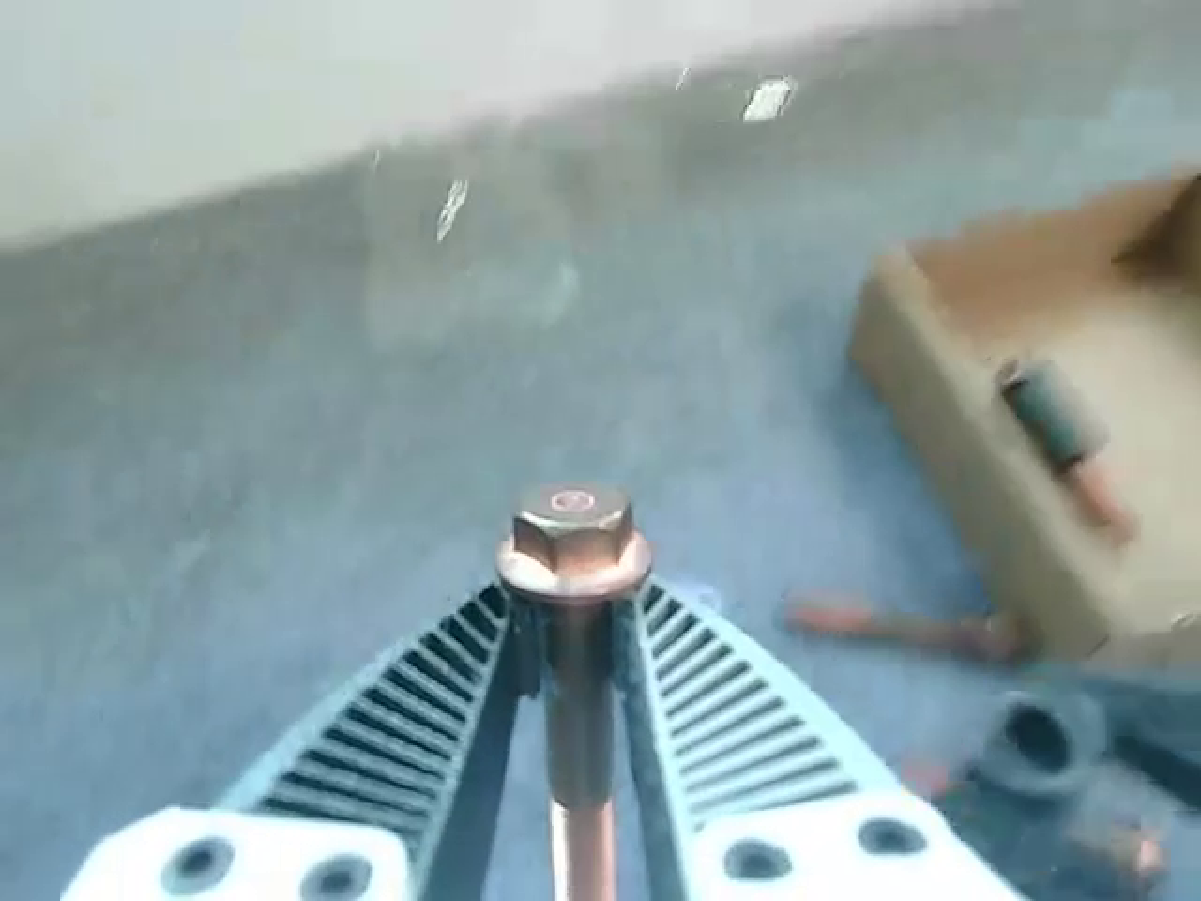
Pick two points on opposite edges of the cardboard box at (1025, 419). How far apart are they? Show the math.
Physical span ≈ 15.4 cm
Edges: (1025, 214), (1025, 624)
Apparent span = 624 - 214 = 410 px
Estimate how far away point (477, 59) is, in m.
0.427
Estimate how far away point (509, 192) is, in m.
0.426
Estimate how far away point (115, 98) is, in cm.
39.0
